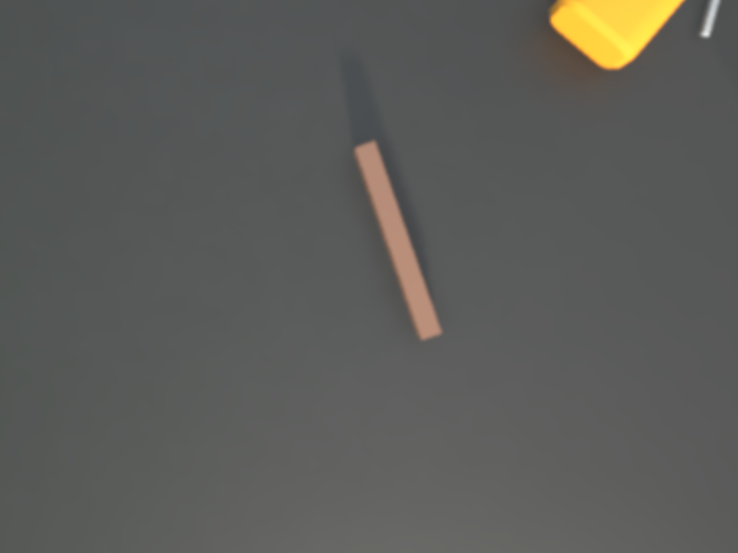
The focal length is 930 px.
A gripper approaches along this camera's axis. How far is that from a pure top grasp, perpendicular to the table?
~3°

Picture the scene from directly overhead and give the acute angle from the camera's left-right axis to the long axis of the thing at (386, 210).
~71°

